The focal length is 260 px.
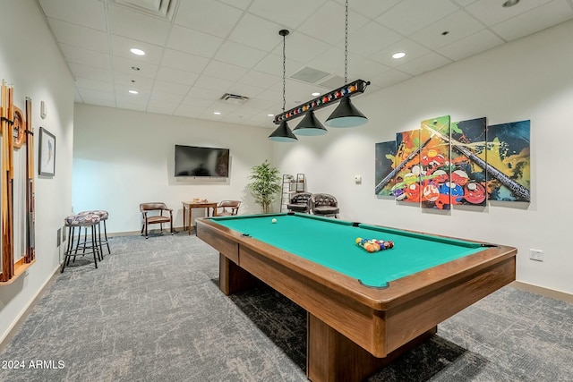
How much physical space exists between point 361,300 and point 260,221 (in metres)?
2.33

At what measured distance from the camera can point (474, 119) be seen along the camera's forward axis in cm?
339

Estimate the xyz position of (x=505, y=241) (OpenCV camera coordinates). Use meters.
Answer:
(2.67, 0.61, 3.14)

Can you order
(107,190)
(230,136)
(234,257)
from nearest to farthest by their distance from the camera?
(234,257), (107,190), (230,136)

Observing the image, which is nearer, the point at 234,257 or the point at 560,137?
the point at 234,257

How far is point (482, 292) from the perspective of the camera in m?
1.46

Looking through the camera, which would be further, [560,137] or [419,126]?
[419,126]

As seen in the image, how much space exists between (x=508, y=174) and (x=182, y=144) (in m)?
6.54

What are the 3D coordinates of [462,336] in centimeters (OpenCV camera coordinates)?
(142, 118, 209)

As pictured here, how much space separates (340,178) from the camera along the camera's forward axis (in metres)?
5.44

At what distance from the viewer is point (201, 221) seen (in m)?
2.96

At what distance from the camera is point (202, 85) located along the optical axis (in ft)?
14.9

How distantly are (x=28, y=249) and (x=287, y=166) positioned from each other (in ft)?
18.6

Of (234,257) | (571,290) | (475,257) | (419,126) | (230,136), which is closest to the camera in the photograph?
(475,257)

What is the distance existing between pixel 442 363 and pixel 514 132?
9.16 ft

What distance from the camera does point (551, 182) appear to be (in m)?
2.82

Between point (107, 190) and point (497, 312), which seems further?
point (107, 190)

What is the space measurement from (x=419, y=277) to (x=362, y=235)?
3.72 feet

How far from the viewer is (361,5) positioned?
2496 mm

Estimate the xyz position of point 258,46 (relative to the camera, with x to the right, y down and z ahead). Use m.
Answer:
(-0.36, -1.83, 3.25)

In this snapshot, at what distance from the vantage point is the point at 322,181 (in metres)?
5.94

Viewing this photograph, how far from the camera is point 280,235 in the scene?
2316 mm

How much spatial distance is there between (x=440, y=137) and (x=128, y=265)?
4.98 meters
